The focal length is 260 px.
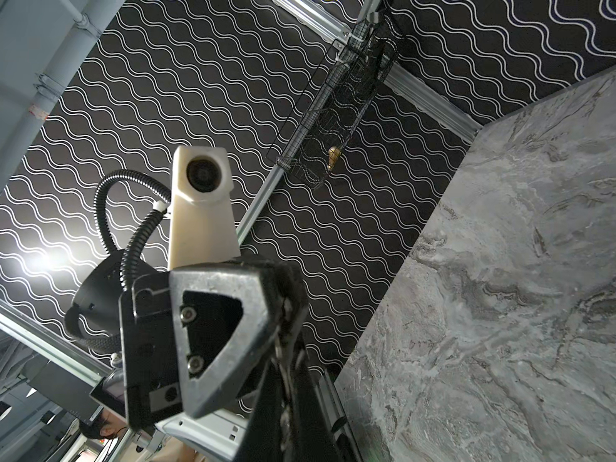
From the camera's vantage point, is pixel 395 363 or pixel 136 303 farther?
pixel 395 363

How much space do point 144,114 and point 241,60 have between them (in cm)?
28.5

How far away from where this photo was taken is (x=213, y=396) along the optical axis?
10.3cm

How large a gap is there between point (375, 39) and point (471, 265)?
1.618ft

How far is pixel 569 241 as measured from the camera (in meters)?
0.36

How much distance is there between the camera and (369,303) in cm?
73.4

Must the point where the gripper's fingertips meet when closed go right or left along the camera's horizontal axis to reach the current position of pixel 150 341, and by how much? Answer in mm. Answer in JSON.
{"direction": "left", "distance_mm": 71}

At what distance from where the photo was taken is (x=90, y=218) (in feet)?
1.98

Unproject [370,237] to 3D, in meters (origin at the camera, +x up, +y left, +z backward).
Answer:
(-0.015, -0.167, -0.731)

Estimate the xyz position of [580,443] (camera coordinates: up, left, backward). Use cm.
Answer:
(-17.6, -23.9, -25.7)

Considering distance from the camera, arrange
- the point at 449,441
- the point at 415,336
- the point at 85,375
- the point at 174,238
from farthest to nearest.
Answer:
the point at 85,375 > the point at 415,336 > the point at 449,441 > the point at 174,238

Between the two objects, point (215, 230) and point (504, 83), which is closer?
point (215, 230)

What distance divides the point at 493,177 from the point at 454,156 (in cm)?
24.1

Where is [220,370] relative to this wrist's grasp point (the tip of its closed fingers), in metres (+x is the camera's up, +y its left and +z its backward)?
(-0.002, 0.025, -0.004)

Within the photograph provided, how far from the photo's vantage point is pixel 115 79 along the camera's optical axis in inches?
23.88

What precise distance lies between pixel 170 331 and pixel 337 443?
1.677 ft

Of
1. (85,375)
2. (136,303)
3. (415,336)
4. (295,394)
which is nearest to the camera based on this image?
(295,394)

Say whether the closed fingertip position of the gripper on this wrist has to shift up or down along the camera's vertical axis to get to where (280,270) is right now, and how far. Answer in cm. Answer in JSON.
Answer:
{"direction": "up", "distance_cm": 3.6}

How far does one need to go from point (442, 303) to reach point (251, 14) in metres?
0.79

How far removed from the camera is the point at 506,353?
34.8 centimetres

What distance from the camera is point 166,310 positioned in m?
0.13

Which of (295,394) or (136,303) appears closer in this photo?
(295,394)

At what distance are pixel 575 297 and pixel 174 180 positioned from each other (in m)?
0.43

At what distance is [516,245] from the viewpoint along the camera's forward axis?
0.42 meters

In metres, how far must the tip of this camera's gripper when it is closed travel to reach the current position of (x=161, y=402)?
0.08

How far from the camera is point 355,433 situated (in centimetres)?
49.7

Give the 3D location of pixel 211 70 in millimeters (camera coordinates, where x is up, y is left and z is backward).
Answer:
(396, 257, -648)
